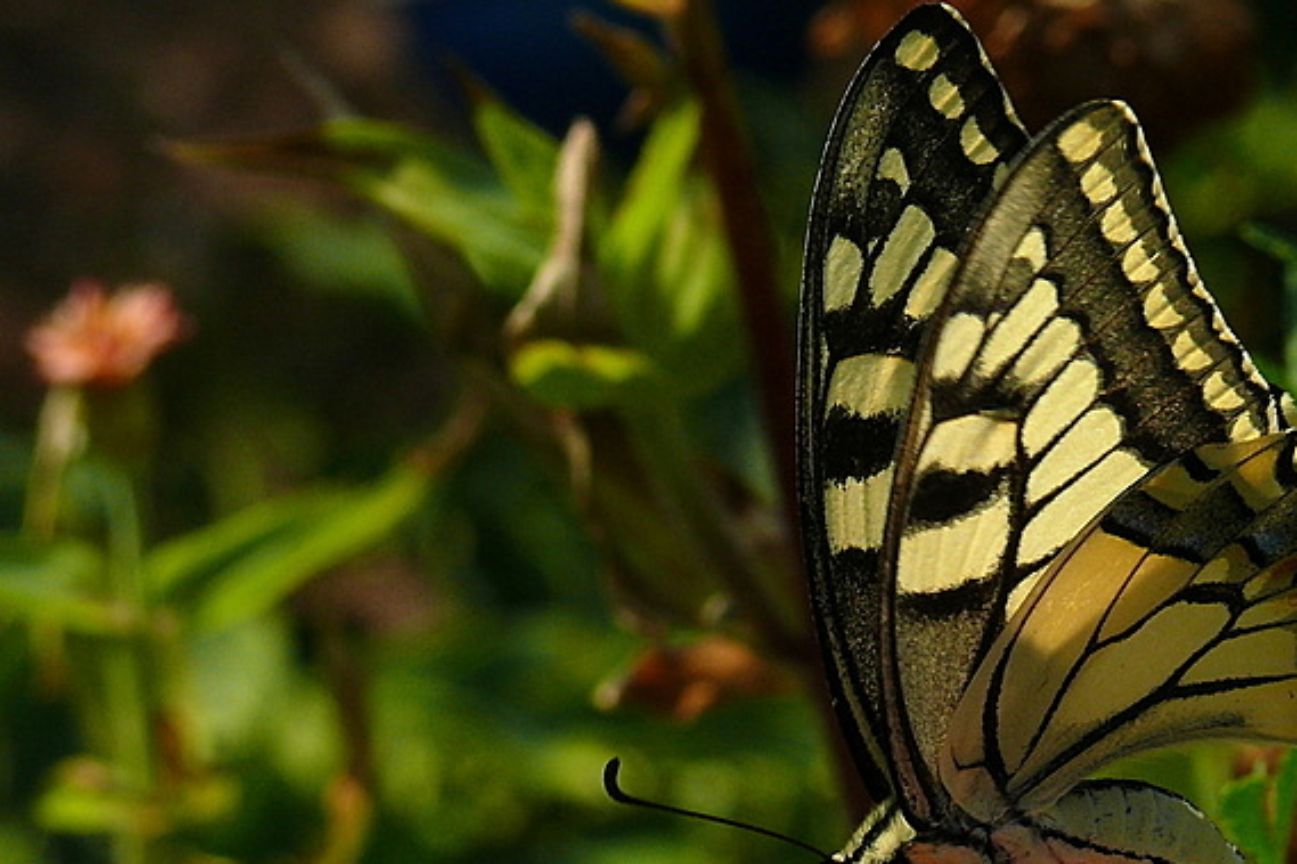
<question>Please report the distance between the lens and the green leaf at x=281, y=545.</question>
<answer>Looking through the camera, the green leaf at x=281, y=545 is about 30.5 centimetres away.</answer>
<question>Give me the range from the camera to the butterfly at x=1072, y=502.</question>
<answer>Measured from the camera, the butterfly at x=1072, y=502 is 23.6 centimetres away.</answer>
